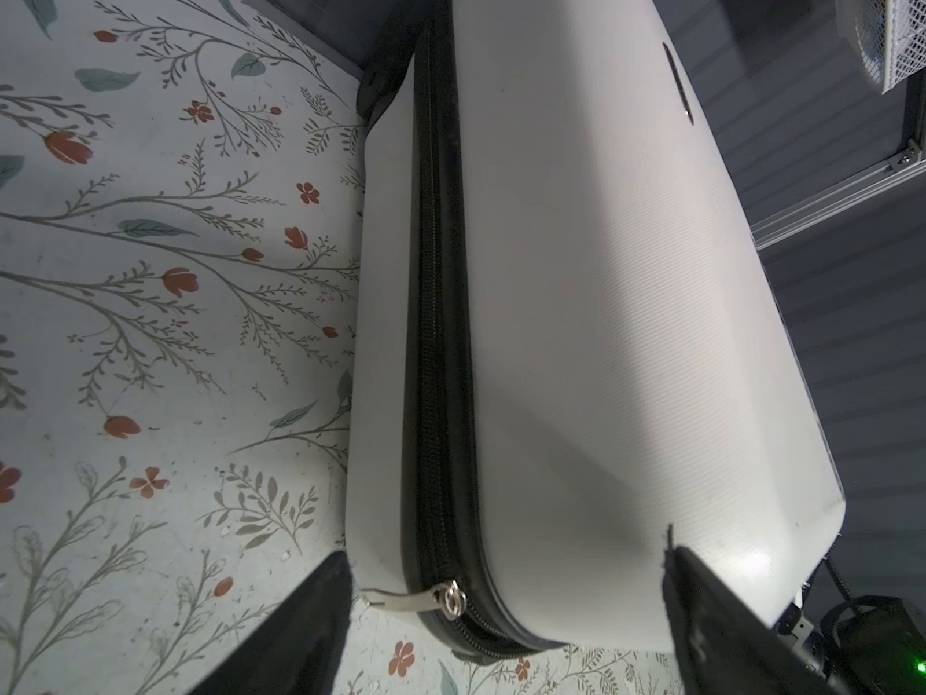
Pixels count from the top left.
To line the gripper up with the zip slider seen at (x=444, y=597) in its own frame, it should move 2.2 cm to the left and 5.1 cm down.
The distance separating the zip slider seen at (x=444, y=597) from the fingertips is 6.2 cm.
